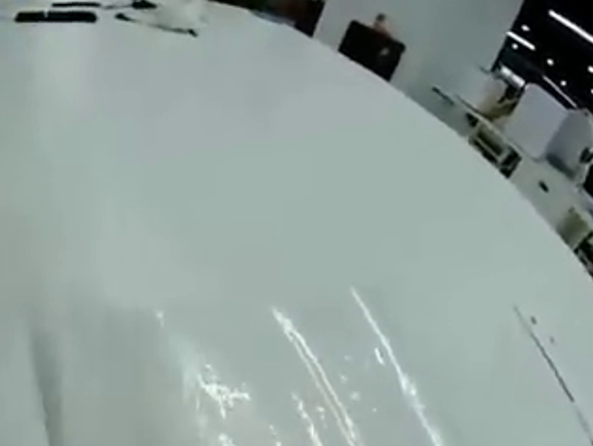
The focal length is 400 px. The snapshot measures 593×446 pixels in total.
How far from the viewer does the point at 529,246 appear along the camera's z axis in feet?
2.031

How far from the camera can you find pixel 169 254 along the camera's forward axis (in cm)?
23.1

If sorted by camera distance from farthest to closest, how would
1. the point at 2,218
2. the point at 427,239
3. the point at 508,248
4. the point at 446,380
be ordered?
the point at 508,248
the point at 427,239
the point at 446,380
the point at 2,218

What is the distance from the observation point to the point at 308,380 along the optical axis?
0.203 meters

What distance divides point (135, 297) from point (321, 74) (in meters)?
0.801

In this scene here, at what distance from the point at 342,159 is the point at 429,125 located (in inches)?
23.21

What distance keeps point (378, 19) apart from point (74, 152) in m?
2.539

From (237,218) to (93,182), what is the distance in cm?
10.7

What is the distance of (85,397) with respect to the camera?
140 mm

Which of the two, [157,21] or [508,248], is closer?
[508,248]

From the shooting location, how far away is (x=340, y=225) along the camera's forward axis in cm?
34.8

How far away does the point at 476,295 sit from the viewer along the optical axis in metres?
0.371

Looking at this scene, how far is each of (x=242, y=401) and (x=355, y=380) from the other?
0.243 ft

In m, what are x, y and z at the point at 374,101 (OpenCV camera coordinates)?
(0.189, -0.281, 0.884)

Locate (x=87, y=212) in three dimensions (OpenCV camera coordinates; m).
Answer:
(-0.131, -0.010, 0.230)

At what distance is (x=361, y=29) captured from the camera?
2.347m

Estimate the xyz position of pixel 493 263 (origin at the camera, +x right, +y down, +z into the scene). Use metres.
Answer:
(0.252, 0.038, 0.461)

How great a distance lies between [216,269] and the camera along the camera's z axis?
0.239 metres

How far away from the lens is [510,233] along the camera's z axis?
607 millimetres

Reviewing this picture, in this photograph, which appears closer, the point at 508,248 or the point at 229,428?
the point at 229,428

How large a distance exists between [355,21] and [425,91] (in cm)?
62.0

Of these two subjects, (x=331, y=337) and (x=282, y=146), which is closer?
(x=331, y=337)

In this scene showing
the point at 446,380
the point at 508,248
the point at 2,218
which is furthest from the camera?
the point at 508,248
